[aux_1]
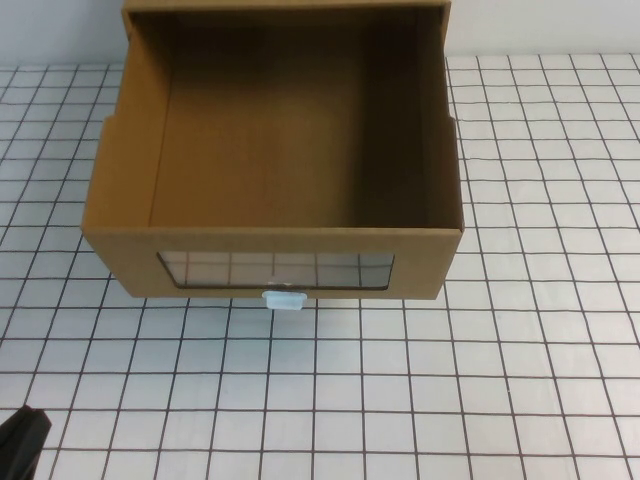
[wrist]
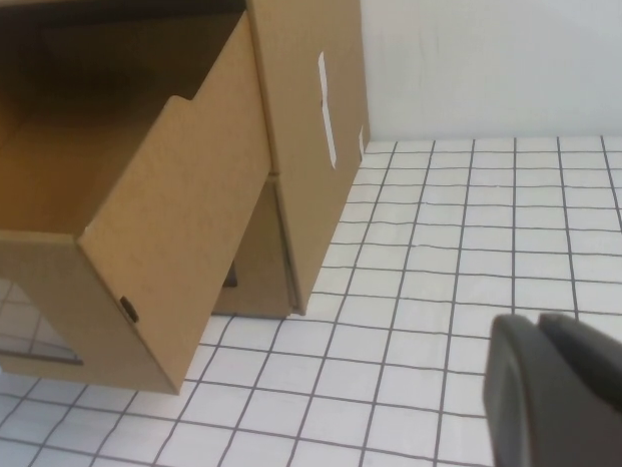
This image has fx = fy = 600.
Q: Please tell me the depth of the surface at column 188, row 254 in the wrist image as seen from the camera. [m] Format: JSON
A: {"answer_m": 0.340}
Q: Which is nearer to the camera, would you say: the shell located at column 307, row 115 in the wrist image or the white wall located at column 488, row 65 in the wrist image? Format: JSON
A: {"answer": "shell"}
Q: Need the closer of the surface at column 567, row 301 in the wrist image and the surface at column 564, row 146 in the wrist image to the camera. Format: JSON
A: {"answer": "surface at column 567, row 301 in the wrist image"}
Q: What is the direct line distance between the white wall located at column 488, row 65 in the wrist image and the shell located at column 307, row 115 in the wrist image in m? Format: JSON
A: {"answer_m": 0.292}
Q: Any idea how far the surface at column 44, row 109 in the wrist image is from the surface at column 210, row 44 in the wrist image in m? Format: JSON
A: {"answer_m": 0.168}
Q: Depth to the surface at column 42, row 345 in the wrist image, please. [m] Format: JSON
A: {"answer_m": 0.328}
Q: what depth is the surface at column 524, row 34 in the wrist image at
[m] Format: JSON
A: {"answer_m": 0.680}
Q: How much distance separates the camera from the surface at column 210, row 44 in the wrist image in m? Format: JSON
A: {"answer_m": 0.522}
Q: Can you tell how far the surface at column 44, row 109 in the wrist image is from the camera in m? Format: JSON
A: {"answer_m": 0.553}
